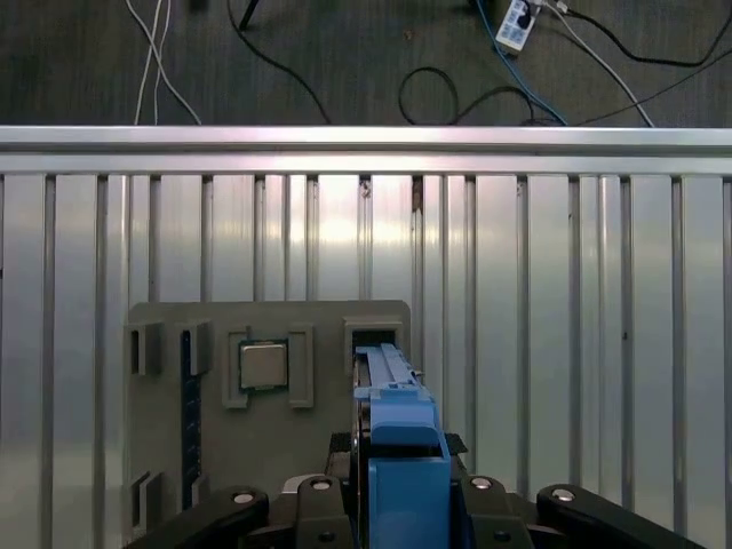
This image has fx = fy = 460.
The image puts the surface at column 104, row 169 at a depth of 34.2 centimetres.
Between the surface at column 204, row 168 and the surface at column 701, row 55, the distance is 145.1 centimetres.
Relative to the camera, the surface at column 204, row 168 sits at a depth of 34.4 centimetres.
